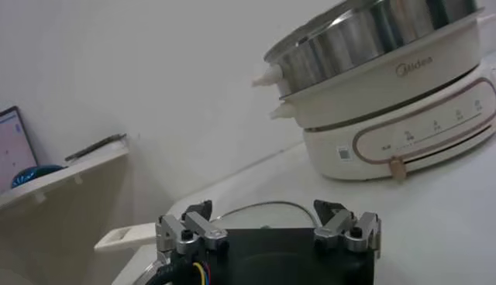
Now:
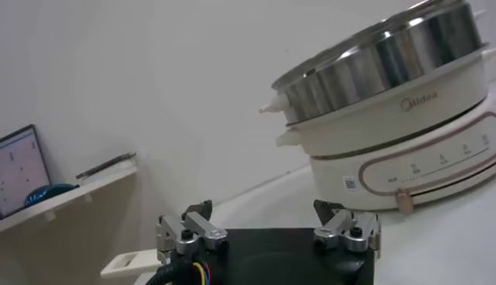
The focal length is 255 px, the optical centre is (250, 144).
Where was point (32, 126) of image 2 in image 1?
[16, 108]
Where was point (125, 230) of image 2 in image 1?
[118, 212]
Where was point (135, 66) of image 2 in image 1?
[121, 44]
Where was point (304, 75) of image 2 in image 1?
[297, 44]
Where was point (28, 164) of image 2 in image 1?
[13, 148]
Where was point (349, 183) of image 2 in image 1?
[342, 153]
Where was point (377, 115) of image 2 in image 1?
[372, 82]
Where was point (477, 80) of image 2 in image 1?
[471, 45]
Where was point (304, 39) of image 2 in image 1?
[297, 13]
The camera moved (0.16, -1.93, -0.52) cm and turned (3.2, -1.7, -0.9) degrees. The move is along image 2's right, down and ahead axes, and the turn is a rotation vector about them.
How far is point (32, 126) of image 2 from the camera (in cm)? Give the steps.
Same point in image 1: (16, 108)
Lens distortion: small
With the camera's turn undone = (16, 108) rotated by (-3.2, 1.7, 0.9) degrees = (31, 120)
Disparity in y = 120 - 126 = -6 px, too small to triangulate
Estimated depth ≈ 78.9 cm
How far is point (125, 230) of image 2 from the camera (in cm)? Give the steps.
Same point in image 1: (118, 212)
Lens distortion: small
With the camera's turn undone = (118, 212) rotated by (-3.2, 1.7, 0.9) degrees = (124, 224)
Disparity in y = 224 - 230 = -6 px, too small to triangulate
Estimated depth ≈ 81.0 cm
